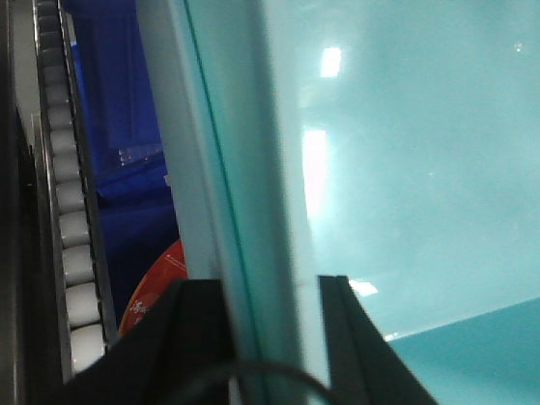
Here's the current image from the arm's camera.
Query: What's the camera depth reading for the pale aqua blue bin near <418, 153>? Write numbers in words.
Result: twenty-one centimetres
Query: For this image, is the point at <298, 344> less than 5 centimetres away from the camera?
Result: no
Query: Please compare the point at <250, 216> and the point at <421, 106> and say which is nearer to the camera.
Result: the point at <250, 216>
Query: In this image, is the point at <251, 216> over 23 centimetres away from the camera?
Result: no
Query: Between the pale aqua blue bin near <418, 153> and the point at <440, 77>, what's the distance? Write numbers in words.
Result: four centimetres
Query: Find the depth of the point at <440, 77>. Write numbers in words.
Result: twenty-one centimetres
